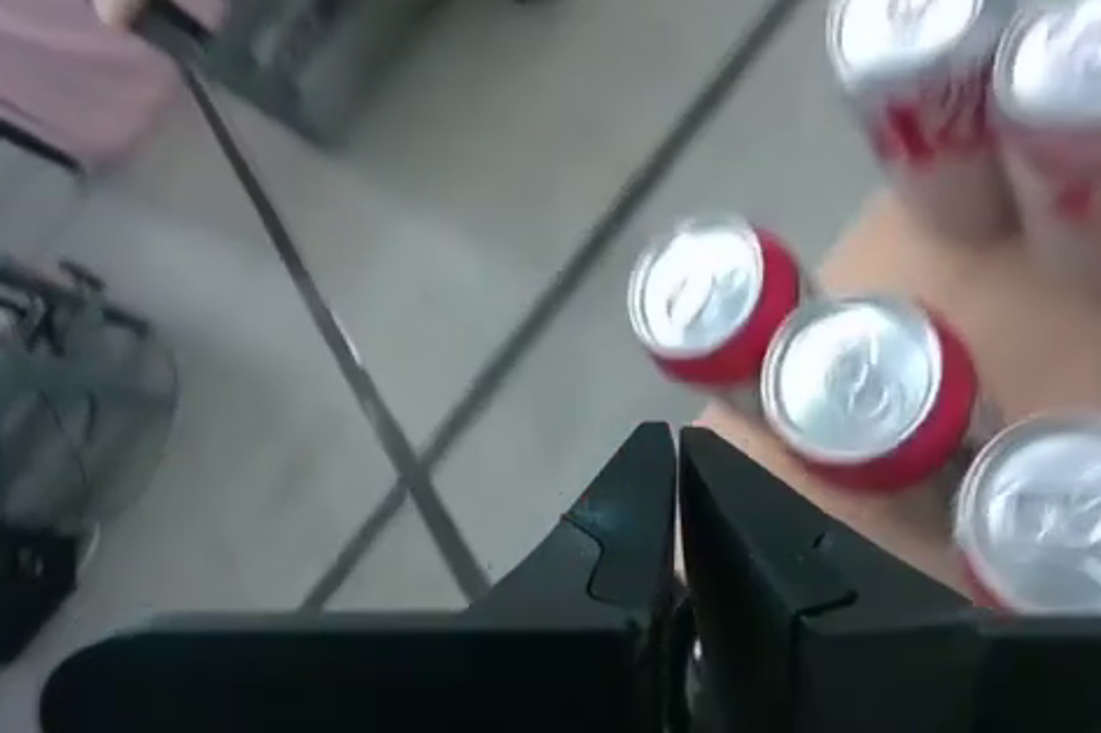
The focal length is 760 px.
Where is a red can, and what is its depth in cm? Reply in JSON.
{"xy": [721, 285], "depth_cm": 26.4}
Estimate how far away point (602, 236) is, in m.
1.867
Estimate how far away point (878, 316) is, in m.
0.228
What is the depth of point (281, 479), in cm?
226.0
